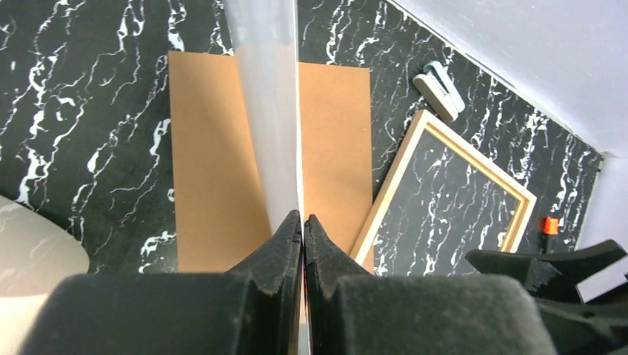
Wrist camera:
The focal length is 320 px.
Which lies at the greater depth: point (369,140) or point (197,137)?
point (369,140)

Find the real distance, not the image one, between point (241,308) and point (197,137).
42.8 cm

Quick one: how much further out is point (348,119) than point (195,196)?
7.8 cm

